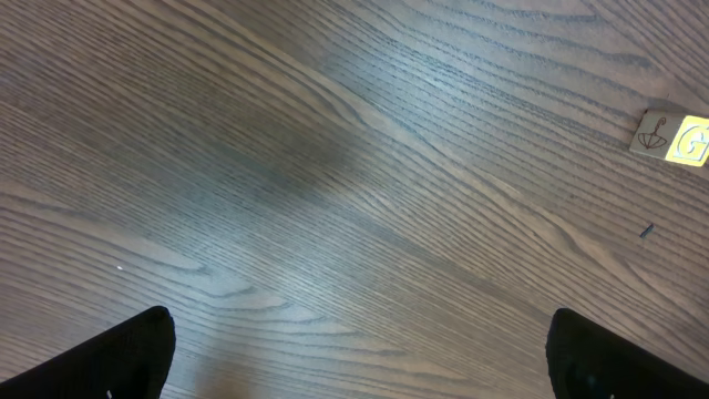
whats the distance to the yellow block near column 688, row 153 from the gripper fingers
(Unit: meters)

0.268 meters.

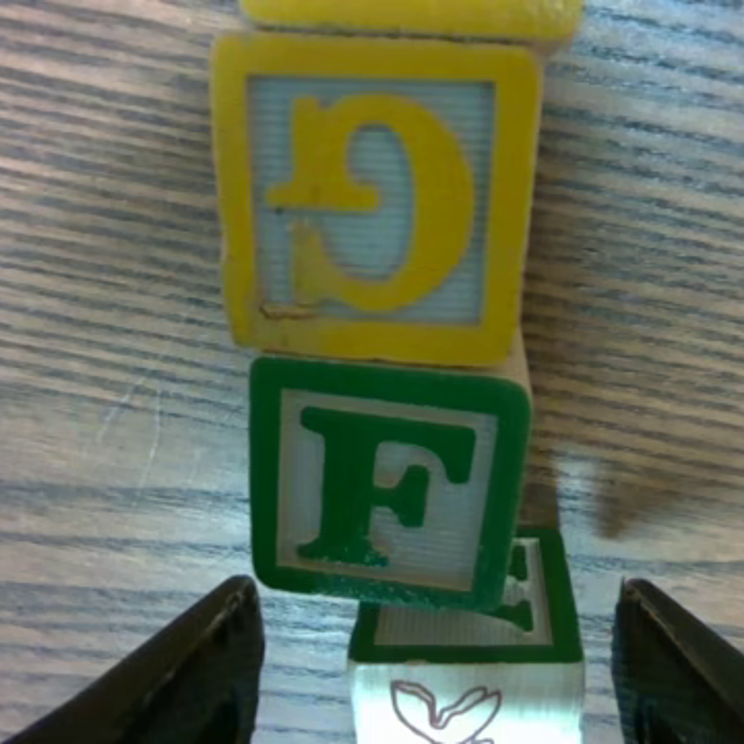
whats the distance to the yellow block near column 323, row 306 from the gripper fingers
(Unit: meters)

0.051 meters.

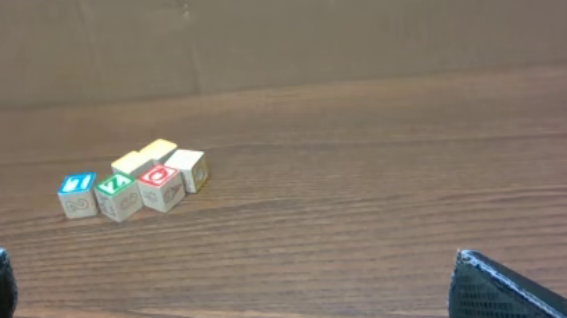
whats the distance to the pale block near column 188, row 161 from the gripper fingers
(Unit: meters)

0.341 meters.

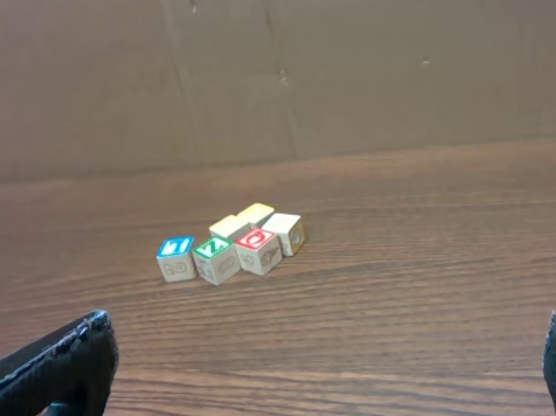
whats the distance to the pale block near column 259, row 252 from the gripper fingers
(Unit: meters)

0.321 meters.

